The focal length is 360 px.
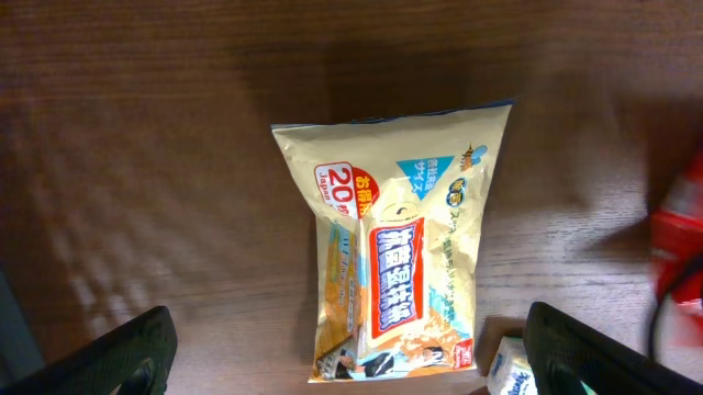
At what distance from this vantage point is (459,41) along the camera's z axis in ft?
0.72

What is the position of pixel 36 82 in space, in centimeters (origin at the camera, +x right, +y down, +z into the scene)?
(-20.0, -7.3, 22.4)

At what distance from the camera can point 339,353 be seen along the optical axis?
252mm

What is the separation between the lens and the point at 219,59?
22.1 centimetres

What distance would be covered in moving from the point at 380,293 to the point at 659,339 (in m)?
0.26

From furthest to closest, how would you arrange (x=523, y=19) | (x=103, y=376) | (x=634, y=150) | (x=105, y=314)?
(x=105, y=314) → (x=634, y=150) → (x=523, y=19) → (x=103, y=376)

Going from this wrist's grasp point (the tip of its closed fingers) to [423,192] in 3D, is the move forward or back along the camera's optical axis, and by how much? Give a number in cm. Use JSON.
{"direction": "forward", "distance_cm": 11.0}

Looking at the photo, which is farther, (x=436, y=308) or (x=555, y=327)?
(x=436, y=308)

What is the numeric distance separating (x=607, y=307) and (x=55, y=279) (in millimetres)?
437

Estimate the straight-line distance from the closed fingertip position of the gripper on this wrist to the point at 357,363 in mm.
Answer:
170

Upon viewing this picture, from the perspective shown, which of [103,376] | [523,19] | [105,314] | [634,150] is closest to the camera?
[103,376]

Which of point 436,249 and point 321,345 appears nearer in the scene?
point 436,249

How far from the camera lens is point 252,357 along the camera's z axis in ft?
0.98

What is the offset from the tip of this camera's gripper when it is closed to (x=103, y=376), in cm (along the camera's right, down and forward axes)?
(-4.8, 0.1, -2.6)

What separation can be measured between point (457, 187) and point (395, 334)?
0.371ft

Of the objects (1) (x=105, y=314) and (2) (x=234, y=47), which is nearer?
(2) (x=234, y=47)

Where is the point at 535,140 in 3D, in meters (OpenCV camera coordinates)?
(0.124, -0.039, 0.240)

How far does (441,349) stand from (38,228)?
308 mm

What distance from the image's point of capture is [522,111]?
0.23 meters

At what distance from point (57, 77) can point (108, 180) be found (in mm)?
70

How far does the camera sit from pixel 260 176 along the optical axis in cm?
24.6

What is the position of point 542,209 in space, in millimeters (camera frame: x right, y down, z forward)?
(137, 8, 257)

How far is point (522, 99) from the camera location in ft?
0.76

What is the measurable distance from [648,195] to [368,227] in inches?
8.29

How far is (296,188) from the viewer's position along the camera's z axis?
0.25m

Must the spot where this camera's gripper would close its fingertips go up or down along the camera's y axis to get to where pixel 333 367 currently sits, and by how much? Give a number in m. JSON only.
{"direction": "down", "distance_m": 0.089}

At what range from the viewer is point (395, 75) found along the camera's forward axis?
22.5 cm
